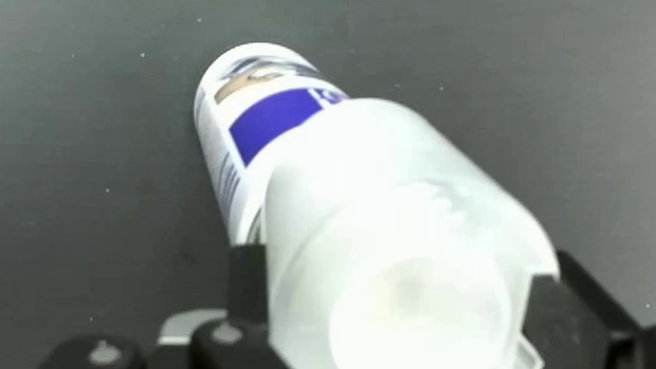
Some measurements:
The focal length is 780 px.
farther from viewpoint pixel (184, 215) vs pixel (308, 172) = pixel (184, 215)
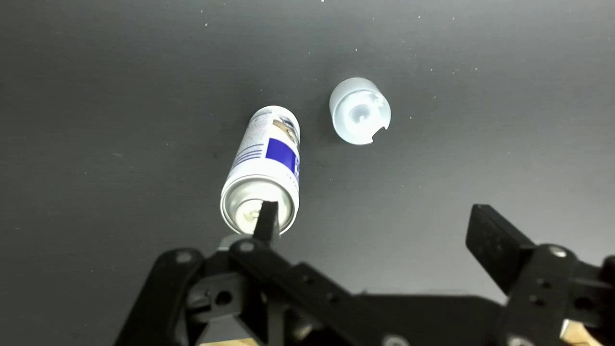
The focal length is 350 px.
farther from viewpoint pixel (54, 54) vs pixel (414, 291) = pixel (414, 291)
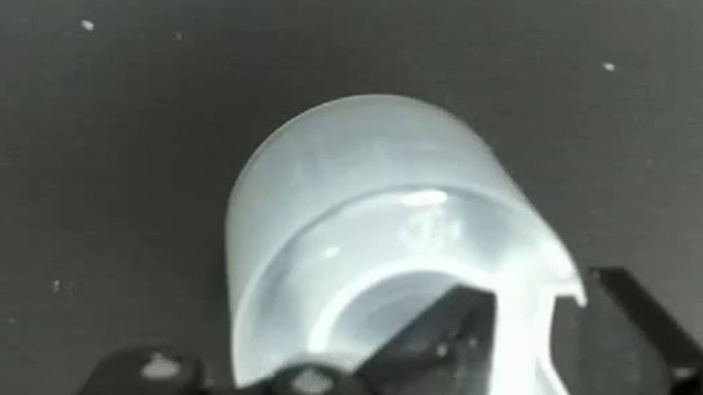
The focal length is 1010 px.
farther from viewpoint pixel (330, 92) vs pixel (596, 375) = pixel (330, 92)
